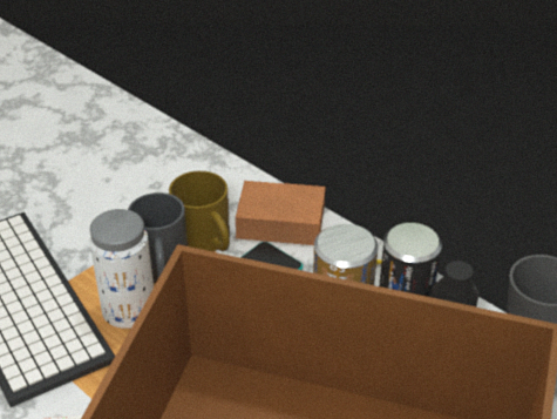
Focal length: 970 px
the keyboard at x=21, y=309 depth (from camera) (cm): 116.6
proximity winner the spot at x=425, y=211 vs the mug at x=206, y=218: mug at x=206, y=218
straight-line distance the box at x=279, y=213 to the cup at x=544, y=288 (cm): 35.1
